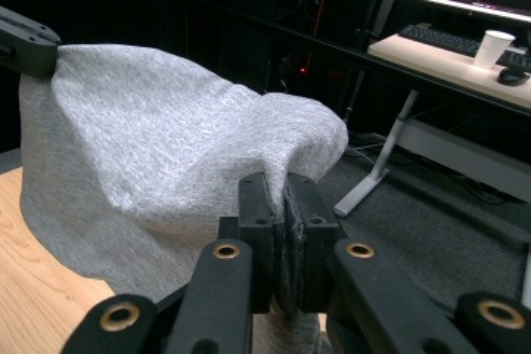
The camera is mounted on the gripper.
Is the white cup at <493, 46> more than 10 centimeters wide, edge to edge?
no
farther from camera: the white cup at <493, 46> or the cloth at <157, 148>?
It would be the white cup.
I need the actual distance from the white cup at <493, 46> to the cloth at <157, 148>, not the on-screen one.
Just about 112.7 centimeters.
